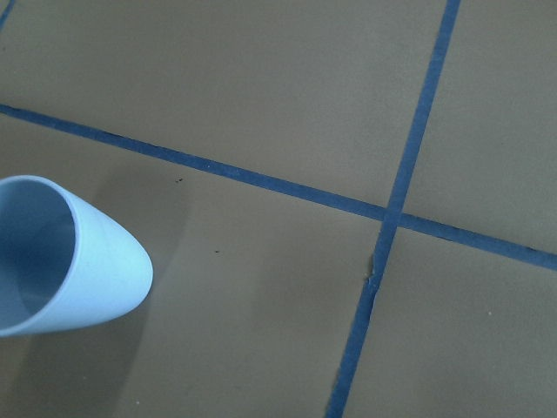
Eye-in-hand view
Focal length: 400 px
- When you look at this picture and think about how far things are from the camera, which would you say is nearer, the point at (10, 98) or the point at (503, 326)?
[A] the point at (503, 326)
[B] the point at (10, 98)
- A
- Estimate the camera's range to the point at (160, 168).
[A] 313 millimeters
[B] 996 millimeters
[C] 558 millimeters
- A
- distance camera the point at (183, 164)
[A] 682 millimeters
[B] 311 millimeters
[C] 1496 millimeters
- B
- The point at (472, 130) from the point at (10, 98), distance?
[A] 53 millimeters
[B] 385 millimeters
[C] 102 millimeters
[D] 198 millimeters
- B
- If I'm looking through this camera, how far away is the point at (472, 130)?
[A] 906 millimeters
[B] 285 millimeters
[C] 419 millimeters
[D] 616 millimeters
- B
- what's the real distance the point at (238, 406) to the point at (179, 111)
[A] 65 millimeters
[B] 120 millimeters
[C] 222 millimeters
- C
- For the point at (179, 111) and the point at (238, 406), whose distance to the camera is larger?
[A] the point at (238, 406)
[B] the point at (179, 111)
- B
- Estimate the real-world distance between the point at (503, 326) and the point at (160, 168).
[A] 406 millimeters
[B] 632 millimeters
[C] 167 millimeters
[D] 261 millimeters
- D
